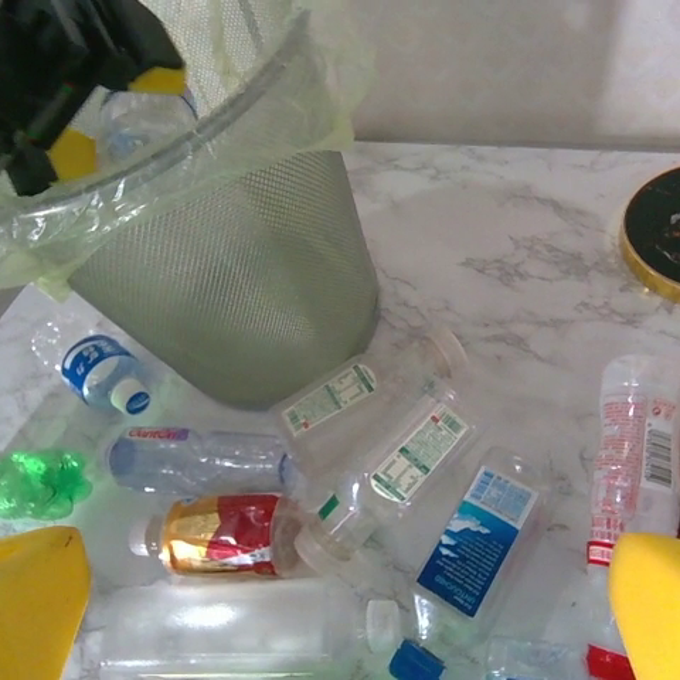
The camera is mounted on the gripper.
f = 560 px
- how wide the blue-capped bottle seen at column 101, row 371 is, in metres?
- 0.060 m
- Find the distance between the blue-capped bottle seen at column 101, row 371 and the camera. (in metres)
- 0.522 m
